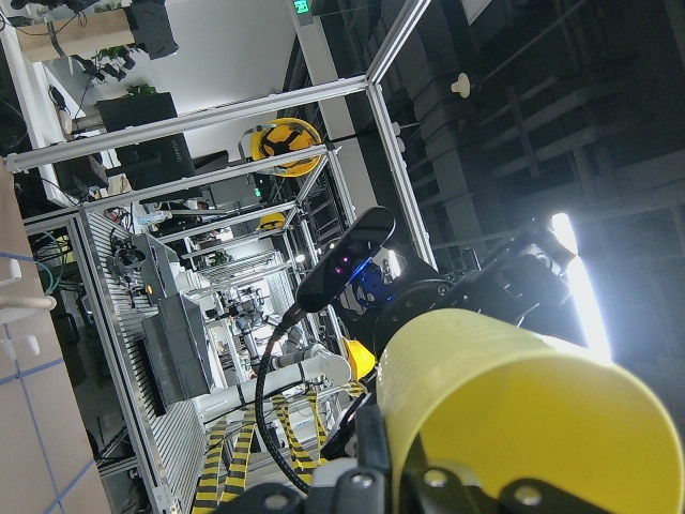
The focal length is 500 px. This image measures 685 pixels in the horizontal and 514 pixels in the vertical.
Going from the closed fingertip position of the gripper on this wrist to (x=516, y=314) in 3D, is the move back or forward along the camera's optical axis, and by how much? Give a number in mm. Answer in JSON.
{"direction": "forward", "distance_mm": 67}

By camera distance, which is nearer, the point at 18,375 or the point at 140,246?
the point at 18,375

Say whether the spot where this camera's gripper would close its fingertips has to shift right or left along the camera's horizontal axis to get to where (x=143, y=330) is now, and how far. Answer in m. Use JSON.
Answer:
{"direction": "left", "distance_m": 0.774}

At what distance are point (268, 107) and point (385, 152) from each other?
32.8cm

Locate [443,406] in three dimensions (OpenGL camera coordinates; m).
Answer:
(0.036, -0.055, -0.184)

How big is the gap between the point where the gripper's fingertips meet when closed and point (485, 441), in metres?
0.048

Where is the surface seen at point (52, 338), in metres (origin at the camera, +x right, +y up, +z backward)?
(-0.656, -0.179, -1.112)

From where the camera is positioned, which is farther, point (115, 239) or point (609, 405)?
point (115, 239)

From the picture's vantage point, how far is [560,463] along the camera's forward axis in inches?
6.67

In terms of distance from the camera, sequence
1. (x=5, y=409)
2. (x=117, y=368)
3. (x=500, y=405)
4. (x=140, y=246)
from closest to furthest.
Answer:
(x=500, y=405)
(x=5, y=409)
(x=117, y=368)
(x=140, y=246)

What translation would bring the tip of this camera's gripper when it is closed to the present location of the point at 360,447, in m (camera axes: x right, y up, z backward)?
(-0.009, 0.007, 0.028)

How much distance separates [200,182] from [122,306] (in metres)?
0.542

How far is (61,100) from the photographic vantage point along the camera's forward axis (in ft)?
6.947

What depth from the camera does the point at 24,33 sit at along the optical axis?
1811mm

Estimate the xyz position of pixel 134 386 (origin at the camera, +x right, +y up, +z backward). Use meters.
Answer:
(-0.716, -0.431, -1.683)

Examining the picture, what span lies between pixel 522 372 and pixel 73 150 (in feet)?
4.067

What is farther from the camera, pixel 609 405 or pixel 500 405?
pixel 500 405

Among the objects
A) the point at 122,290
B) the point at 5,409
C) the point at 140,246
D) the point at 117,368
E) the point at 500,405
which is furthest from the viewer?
the point at 140,246

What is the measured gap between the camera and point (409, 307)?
290 millimetres

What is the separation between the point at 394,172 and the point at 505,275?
1.118 meters

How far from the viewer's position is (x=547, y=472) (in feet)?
0.569

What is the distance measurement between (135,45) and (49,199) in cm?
76.5

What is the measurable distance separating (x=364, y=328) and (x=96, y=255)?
5.417 feet

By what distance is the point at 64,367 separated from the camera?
1.134 meters

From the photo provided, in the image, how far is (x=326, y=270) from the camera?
32.1 cm

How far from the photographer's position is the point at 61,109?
2083 mm

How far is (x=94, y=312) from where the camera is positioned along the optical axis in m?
1.676
